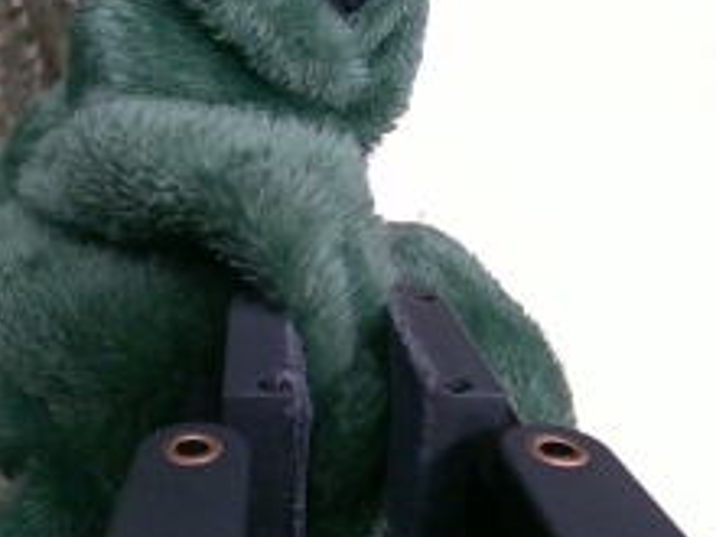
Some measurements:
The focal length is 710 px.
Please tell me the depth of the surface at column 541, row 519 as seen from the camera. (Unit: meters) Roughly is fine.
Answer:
0.06
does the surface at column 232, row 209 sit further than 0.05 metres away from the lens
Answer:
Yes.
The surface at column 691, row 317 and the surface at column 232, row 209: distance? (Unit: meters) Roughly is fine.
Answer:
0.36
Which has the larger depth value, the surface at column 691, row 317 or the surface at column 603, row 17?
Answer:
surface at column 603, row 17
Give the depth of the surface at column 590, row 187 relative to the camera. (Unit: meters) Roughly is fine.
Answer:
0.44
